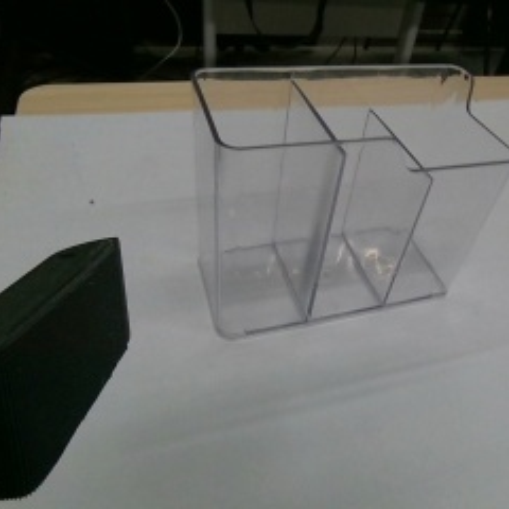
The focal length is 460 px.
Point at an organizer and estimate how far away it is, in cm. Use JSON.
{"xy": [353, 166], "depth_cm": 17.0}
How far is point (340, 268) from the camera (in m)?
0.21
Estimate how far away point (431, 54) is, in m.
2.20
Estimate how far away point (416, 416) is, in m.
0.20
